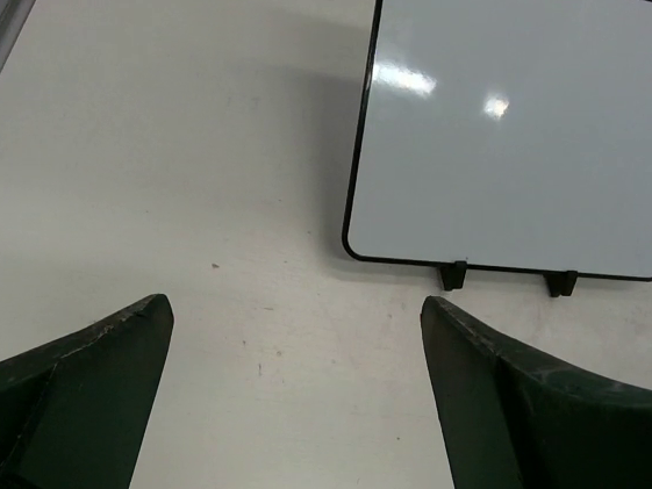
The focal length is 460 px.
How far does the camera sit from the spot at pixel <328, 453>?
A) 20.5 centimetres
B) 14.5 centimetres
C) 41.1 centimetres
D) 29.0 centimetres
C
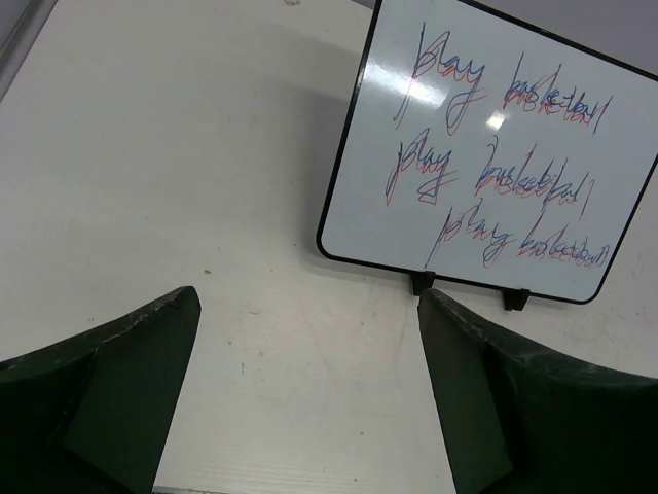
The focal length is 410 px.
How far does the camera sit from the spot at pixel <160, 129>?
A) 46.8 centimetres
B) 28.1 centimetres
A
